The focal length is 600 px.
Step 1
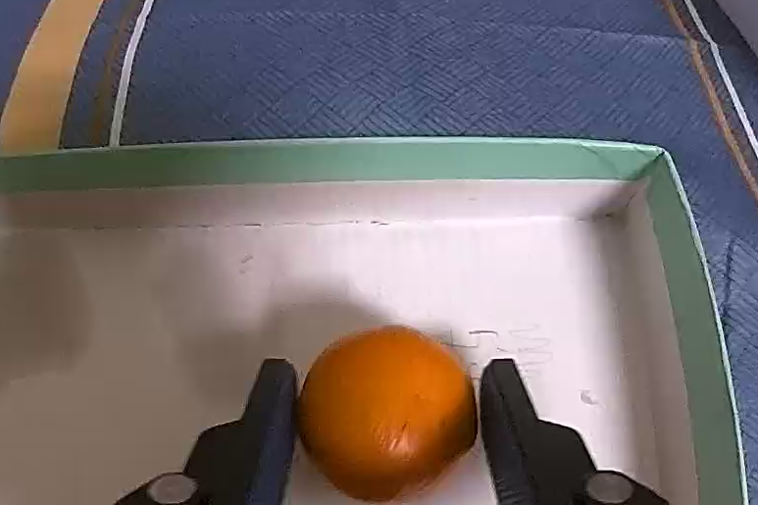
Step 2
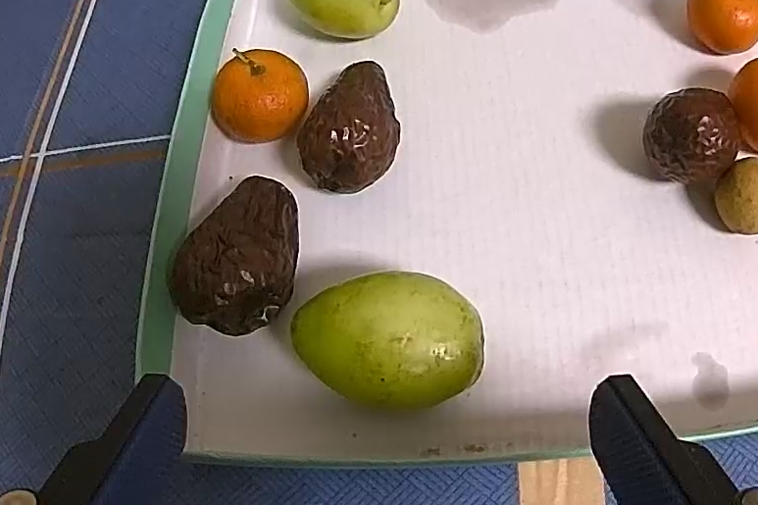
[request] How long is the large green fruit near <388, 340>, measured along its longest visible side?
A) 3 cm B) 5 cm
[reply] B
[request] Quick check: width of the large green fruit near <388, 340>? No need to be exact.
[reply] 4 cm.
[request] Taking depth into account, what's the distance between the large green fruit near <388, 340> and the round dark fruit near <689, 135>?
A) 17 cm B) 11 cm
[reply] B
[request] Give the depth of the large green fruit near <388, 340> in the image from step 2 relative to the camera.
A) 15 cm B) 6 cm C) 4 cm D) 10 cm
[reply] A
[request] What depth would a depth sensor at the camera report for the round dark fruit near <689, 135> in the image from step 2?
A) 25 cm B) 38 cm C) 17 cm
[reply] C
